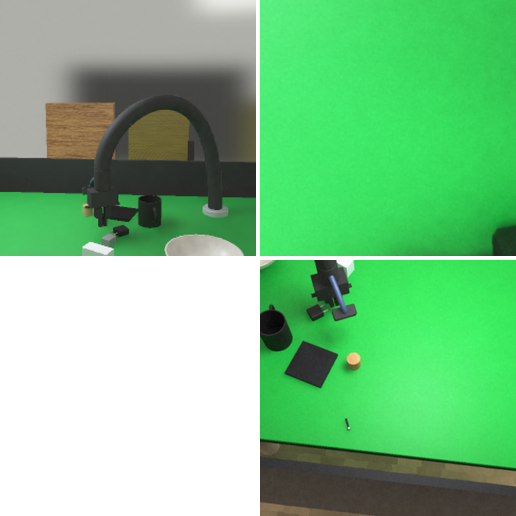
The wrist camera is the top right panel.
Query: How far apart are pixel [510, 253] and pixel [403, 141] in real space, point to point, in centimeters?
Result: Approx. 4.4 cm
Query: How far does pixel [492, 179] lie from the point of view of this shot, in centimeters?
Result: Approx. 12.8 cm
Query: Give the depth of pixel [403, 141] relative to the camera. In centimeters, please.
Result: Approx. 12.1 cm
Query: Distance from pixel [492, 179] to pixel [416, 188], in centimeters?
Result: Approx. 2.3 cm
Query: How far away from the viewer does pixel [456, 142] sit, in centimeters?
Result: Approx. 12.3 cm
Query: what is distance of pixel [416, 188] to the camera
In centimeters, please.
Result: Approx. 12.8 cm
